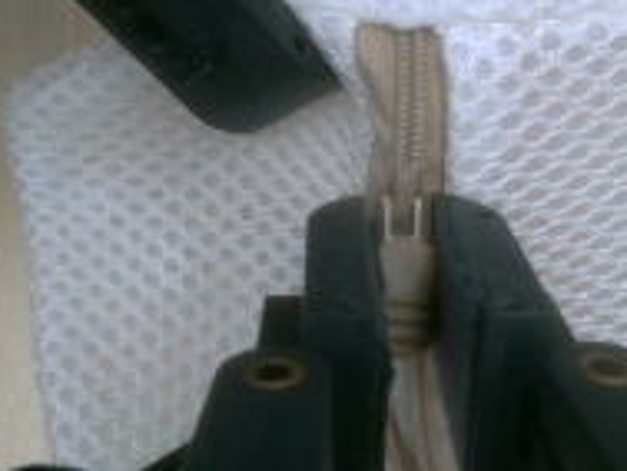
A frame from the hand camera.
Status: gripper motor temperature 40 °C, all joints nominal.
Roughly how far is the spot at (61, 303) from the beige zipper at (396, 81) in the actual scene?

around 0.082 m

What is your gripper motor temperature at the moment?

My gripper motor temperature is 40 °C.

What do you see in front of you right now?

My dark gripper fingers are on either side of a beige zipper on white mesh fabric.

What's the difference between how far the spot at (598, 257) is and how far the beige zipper at (396, 81) is from the camera?

around 0.023 m

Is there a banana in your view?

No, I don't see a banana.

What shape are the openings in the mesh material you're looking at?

Small and roughly oval

